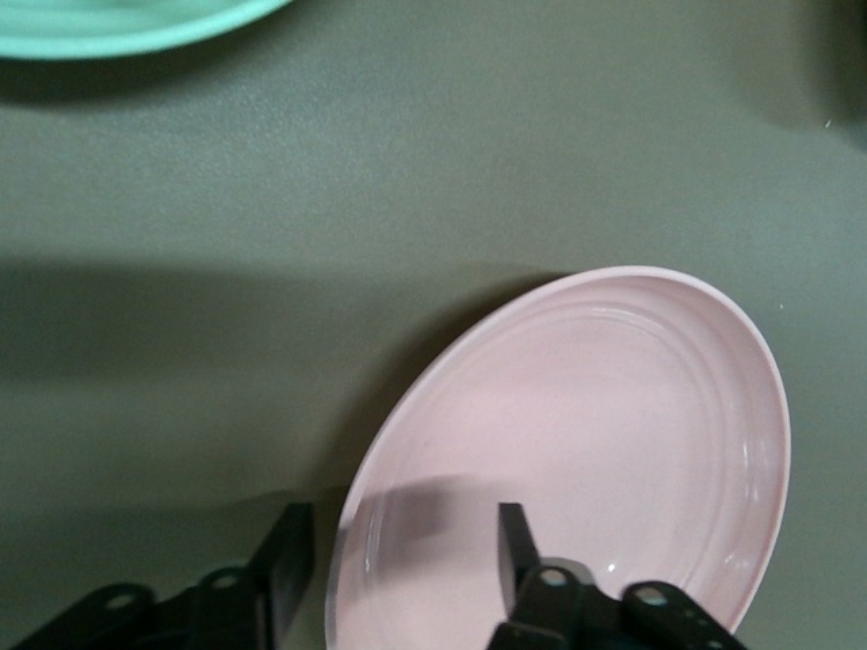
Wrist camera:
How far left or right of the fingertips is the pink plate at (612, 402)? I need it in cm. Positive means left.
Answer:
-7.5
As viewed from the wrist camera, by how much is the pink plate above or below the gripper's line? I need it in cm. Positive means down.
Answer:
-3.3
